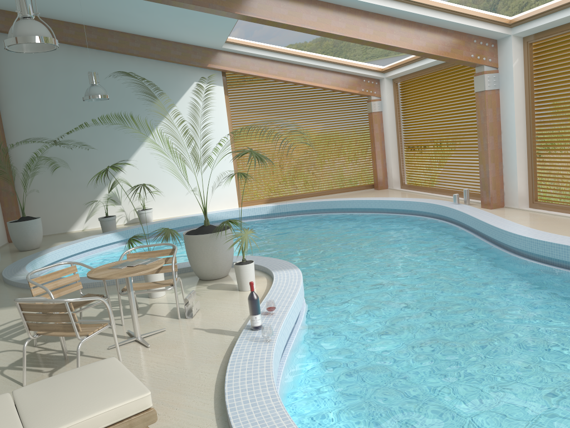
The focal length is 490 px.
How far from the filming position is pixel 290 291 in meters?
5.43

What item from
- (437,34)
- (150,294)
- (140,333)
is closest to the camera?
(140,333)

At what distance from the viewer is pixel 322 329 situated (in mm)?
5149

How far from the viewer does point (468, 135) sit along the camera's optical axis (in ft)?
35.9

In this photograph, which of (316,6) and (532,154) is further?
(532,154)

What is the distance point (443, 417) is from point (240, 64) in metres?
11.0

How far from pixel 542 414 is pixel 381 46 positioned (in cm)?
675

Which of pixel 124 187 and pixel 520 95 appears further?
pixel 124 187

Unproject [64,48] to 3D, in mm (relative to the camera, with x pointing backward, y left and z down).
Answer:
(-11995, 5363, -4024)

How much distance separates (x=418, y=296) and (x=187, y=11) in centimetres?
713

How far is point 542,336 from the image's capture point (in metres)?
4.41

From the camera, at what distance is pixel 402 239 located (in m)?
8.77

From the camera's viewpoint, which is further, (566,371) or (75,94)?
(75,94)

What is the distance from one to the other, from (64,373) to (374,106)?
472 inches

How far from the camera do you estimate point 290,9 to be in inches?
313

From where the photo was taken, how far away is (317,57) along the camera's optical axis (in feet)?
41.8

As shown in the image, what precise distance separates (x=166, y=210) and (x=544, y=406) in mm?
10935

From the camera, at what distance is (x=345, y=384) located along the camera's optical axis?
3.96 metres

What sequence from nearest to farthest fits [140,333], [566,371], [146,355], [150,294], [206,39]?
[566,371] → [146,355] → [140,333] → [150,294] → [206,39]

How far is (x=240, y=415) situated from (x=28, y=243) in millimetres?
8990

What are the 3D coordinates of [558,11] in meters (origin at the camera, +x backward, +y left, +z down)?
(-7.49, -4.15, -3.07)

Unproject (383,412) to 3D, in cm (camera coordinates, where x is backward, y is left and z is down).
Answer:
(-352, -70, 141)

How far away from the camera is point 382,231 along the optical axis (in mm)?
9661
